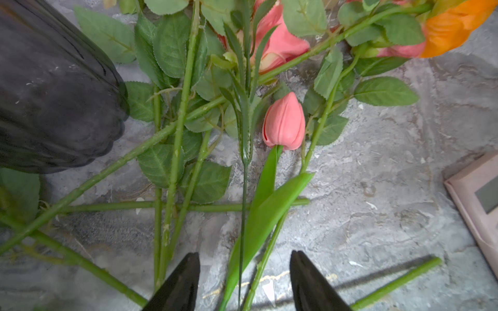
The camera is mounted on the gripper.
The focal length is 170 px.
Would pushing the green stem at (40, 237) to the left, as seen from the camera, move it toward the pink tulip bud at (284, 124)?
no
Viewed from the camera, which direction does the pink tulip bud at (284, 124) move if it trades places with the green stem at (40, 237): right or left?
left
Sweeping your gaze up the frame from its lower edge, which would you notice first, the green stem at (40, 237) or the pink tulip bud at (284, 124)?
the green stem
